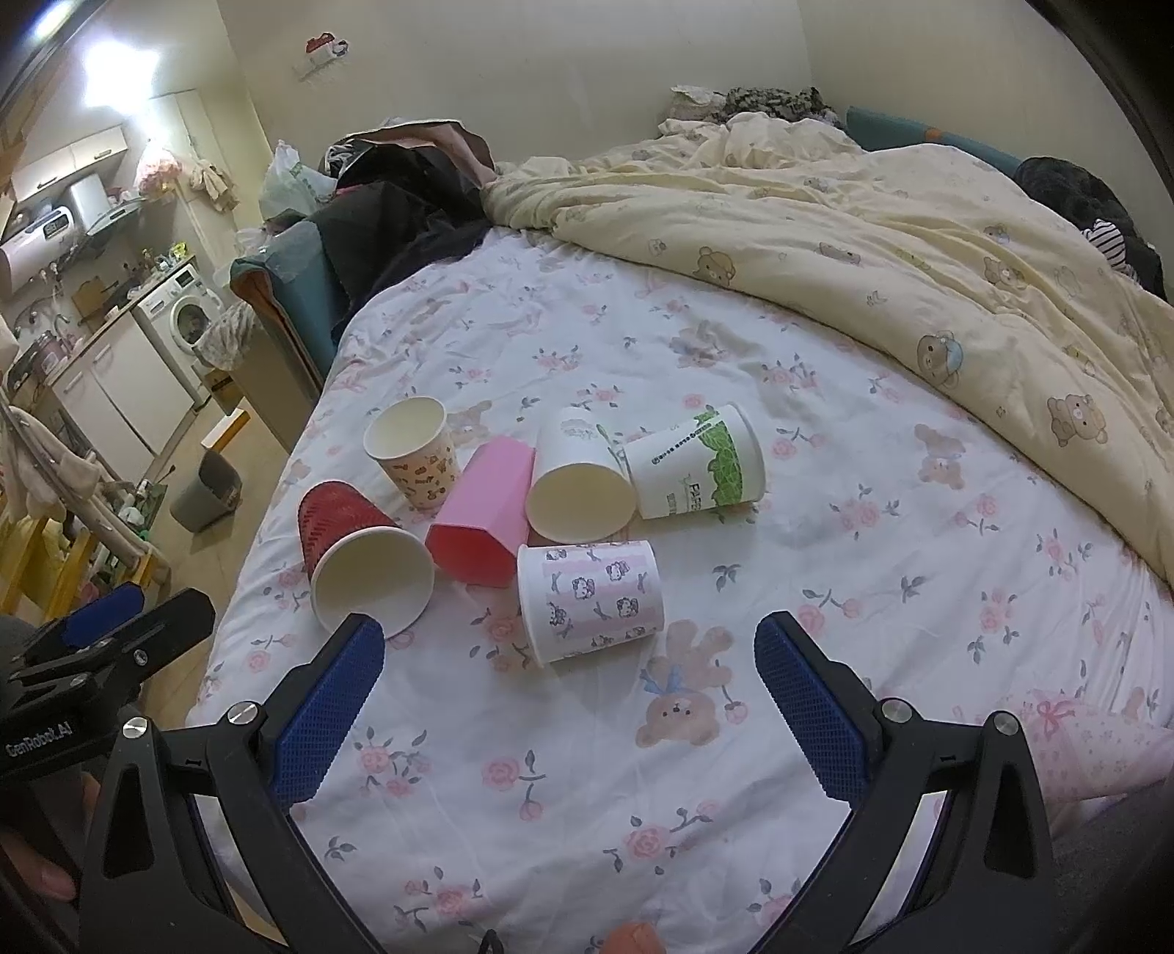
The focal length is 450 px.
Query: Locate a red ribbed cup and estimate the distance from the camera (cm).
Result: (x=353, y=544), 24.3 cm
Query: Point to the cream bear-print duvet.
Result: (x=881, y=243)
Query: Find the kitty-print cup and give the pixel.
Result: (x=591, y=599)
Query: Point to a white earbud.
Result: I don't see a white earbud.
Query: Point to a plain white cup.
Result: (x=580, y=478)
